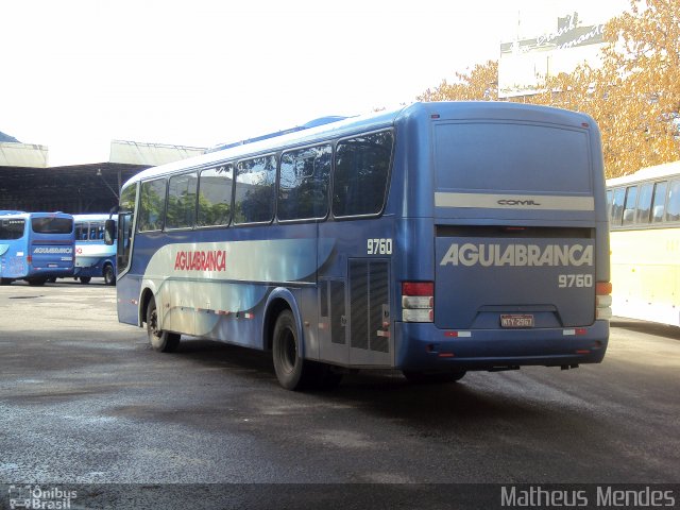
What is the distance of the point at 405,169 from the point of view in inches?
361

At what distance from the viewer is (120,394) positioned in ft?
36.0

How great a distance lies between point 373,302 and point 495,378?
369 centimetres

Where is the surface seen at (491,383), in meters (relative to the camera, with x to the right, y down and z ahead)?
(1.86, 1.57, 12.21)

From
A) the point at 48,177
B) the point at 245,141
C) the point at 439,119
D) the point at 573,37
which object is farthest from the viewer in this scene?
the point at 573,37

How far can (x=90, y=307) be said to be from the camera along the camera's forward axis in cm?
2686

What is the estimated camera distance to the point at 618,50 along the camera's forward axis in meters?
30.5

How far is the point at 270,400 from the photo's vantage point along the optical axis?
1067 centimetres

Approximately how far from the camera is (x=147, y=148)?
158ft

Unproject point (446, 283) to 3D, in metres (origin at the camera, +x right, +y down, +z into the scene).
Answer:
(0.97, 0.26, 9.05)

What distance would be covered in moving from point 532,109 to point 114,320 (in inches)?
580

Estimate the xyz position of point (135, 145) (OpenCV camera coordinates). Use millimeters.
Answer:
(-9781, -5259, 47594)

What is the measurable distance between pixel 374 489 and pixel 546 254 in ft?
12.0

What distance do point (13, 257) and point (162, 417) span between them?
36.0 m

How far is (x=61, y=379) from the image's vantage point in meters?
12.2

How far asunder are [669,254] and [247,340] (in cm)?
932

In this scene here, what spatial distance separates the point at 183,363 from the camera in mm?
14258

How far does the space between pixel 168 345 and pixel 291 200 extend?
17.1 ft

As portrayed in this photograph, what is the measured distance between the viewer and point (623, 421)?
9414 millimetres

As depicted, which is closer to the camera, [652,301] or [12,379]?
[12,379]

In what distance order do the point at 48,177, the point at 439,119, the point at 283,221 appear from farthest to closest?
1. the point at 48,177
2. the point at 283,221
3. the point at 439,119

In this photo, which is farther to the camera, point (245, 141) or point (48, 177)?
point (48, 177)
